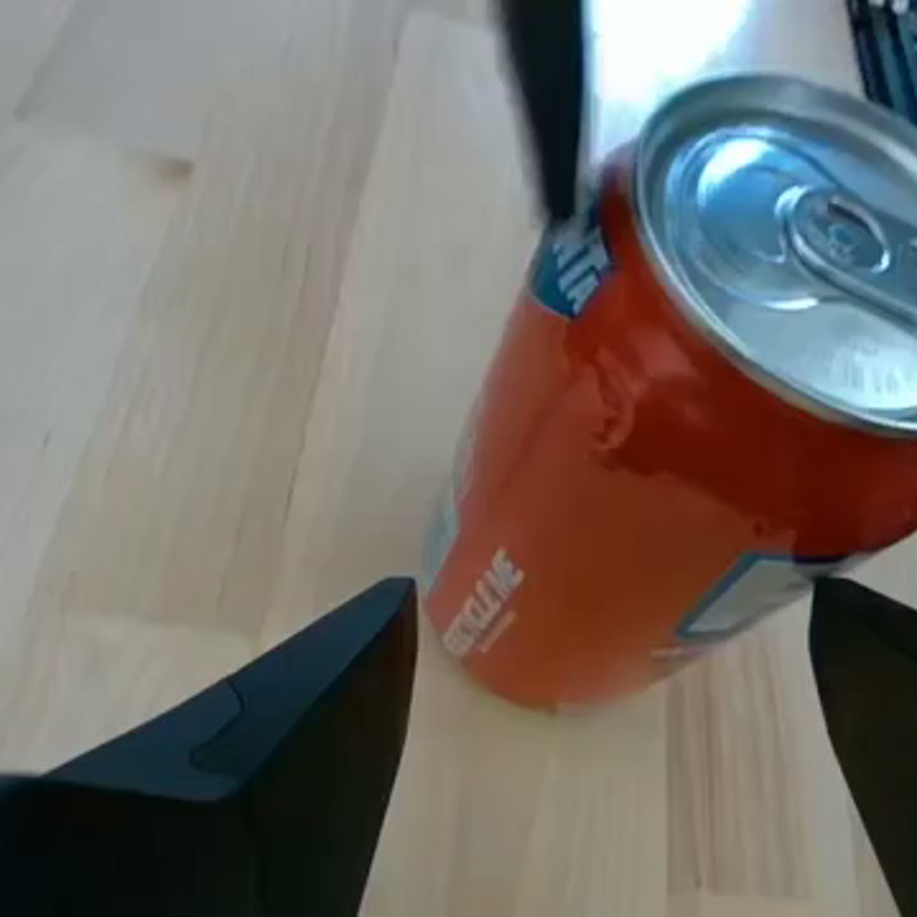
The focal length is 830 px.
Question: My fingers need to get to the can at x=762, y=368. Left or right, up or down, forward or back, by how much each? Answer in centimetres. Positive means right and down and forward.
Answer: (1.4, -3.6, -1.2)

